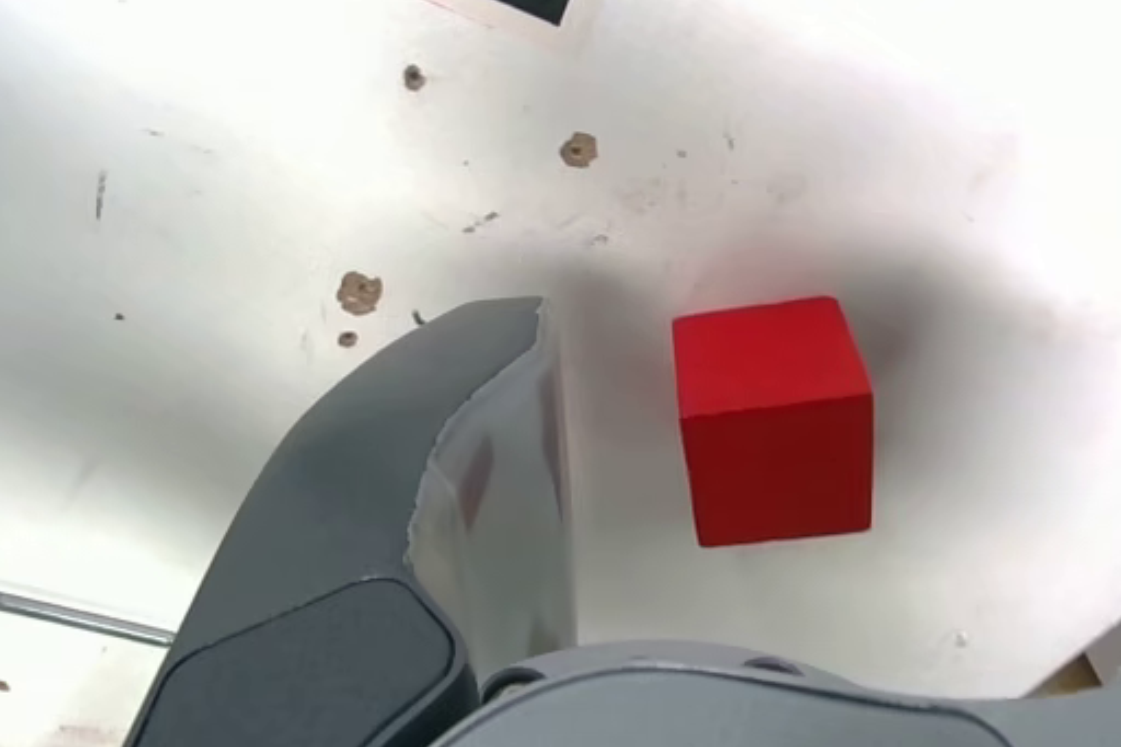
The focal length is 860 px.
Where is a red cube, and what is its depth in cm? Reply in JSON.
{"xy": [771, 419], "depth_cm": 17.5}
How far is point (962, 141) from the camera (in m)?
0.181
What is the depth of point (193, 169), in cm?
19.5
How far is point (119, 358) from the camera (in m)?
0.227
